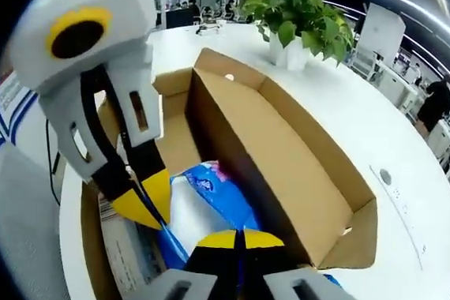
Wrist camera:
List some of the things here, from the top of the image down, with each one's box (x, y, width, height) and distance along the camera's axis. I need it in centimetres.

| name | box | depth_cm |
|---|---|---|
| white chair | [201, 11, 15, 13] | 399.0 |
| white chair | [350, 47, 27, 34] | 194.6 |
| cardboard box | [154, 49, 223, 219] | 14.1 |

